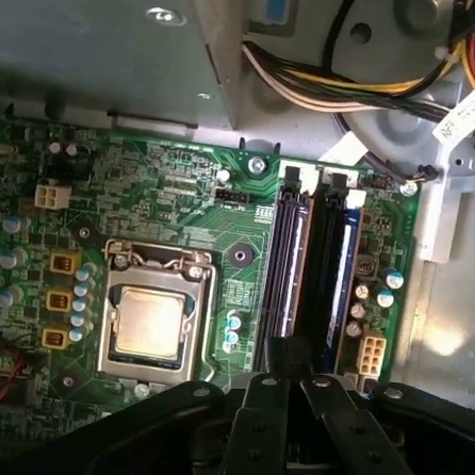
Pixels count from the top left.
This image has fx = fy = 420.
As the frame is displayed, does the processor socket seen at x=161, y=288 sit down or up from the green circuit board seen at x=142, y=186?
down
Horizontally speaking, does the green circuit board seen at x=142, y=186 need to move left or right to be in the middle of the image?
right
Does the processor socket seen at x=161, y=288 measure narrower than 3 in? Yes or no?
yes
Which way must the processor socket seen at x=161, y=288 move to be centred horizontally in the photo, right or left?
right
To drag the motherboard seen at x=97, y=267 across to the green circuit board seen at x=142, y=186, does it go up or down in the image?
up
